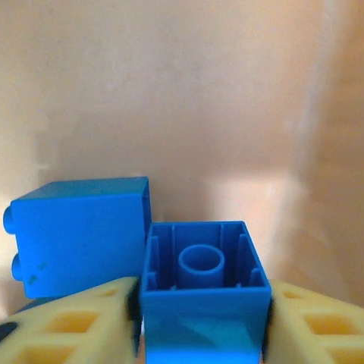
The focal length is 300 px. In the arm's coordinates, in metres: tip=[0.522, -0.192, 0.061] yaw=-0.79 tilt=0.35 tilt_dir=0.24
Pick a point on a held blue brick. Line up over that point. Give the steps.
Held blue brick: at (205, 292)
Spot straight below the gripper: (200, 293)
Offset right in the image ≈ -0.003 m
Offset up in the image ≈ 0.011 m
Image right, in the arm's axes = (cos(yaw), sin(yaw)) = (cos(-0.79), sin(-0.79)) = (0.704, -0.710)
Image up, in the arm's axes = (-sin(yaw), cos(yaw)) = (0.710, 0.704)
Move = offset right · image right + offset up · image up = -0.003 · (0.704, -0.710) + 0.011 · (0.710, 0.704) = (0.006, 0.010) m
Target = tip + move = (0.522, -0.192) + (0.006, 0.010) = (0.528, -0.182) m
Length of the move = √(0.006² + 0.010²) = 0.012 m
Lined up already (within 0.02 m)? 0.012 < 0.02, so yes
